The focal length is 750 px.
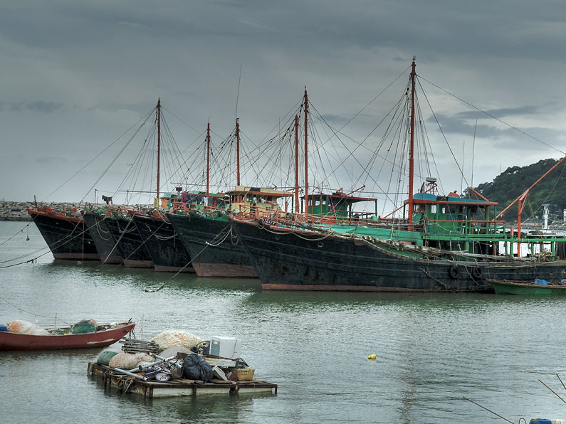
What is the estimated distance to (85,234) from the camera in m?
61.5

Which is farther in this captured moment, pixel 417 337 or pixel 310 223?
pixel 310 223

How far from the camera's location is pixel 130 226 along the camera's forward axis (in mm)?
52984

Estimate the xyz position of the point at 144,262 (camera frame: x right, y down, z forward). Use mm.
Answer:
(-10219, 3768, 55539)

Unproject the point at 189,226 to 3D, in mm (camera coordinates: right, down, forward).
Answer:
(-5624, 875, 44961)

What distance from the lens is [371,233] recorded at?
4070 centimetres

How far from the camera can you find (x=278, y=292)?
38.2 meters

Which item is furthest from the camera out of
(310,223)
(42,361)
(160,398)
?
(310,223)

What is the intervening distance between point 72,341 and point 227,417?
312 inches

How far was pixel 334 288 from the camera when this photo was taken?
126 ft

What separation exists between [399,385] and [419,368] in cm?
227

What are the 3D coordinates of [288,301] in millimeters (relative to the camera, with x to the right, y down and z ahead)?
(263, 4194, 35093)

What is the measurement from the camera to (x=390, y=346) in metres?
24.9

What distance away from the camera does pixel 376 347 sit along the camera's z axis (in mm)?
24554

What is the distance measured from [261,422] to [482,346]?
12.2 m

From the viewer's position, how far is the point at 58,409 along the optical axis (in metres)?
16.2

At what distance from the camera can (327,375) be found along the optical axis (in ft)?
66.0

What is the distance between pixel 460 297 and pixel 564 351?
537 inches

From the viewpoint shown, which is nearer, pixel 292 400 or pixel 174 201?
pixel 292 400

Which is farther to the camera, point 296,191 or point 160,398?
point 296,191

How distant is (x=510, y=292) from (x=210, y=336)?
21247 millimetres

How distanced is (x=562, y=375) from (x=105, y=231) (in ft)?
134

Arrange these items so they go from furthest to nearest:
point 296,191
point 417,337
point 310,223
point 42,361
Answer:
point 296,191 → point 310,223 → point 417,337 → point 42,361
